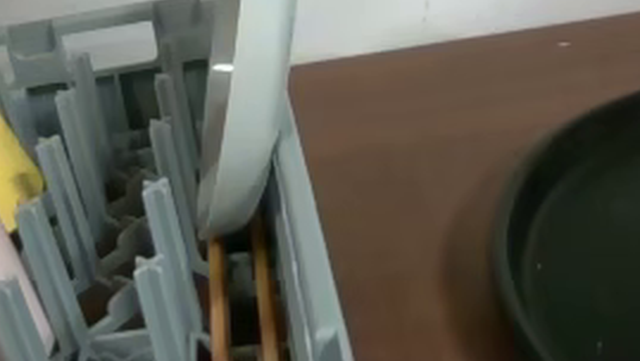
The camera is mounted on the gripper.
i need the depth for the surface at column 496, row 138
492 mm.
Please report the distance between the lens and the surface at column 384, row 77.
583 mm.
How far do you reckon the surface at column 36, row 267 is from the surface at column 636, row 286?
262 mm.
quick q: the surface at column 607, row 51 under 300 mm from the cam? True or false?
False.
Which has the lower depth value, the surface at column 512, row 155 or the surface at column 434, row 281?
The surface at column 434, row 281.
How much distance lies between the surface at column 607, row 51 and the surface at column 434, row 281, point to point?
288 mm.
